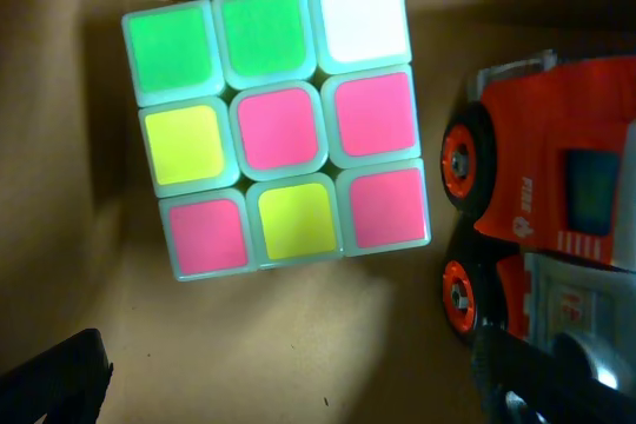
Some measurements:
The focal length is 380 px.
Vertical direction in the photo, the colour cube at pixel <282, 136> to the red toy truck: down.
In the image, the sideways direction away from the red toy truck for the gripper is left.
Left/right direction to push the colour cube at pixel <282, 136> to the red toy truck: right.
